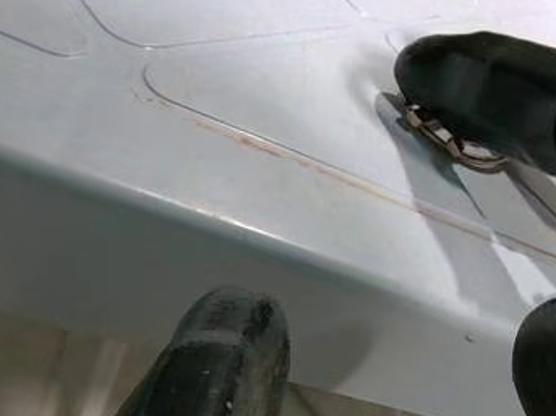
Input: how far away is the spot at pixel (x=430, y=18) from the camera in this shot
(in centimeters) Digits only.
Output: 28.0
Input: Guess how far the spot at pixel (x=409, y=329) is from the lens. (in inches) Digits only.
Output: 5.7
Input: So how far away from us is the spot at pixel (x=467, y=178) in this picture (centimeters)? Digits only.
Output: 18.8
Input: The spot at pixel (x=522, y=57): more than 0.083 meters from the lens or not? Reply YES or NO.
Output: YES
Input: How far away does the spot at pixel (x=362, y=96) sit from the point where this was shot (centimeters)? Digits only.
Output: 19.7
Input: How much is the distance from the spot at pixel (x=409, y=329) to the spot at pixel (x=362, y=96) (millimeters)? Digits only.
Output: 80
